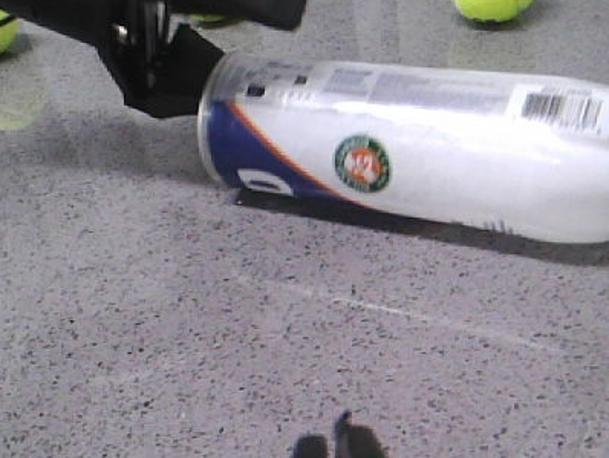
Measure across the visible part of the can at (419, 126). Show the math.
Actual size ≈ 6.9 cm
Edges: (405, 214), (429, 69)
Size in pixels = √((429 − 405)² + (214 − 69)²) = 147 px
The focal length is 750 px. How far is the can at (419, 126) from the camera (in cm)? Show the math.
Depth = focal length × actual size ÷ size in pixels = 750 × 6.9 ÷ 147 = 35.2 cm
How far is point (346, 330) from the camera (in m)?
0.336
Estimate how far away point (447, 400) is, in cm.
29.9
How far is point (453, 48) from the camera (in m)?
0.545
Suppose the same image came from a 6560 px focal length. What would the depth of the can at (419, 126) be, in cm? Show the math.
Depth = focal length × actual size ÷ size in pixels = 6560 × 6.9 ÷ 147 = 307.9 cm
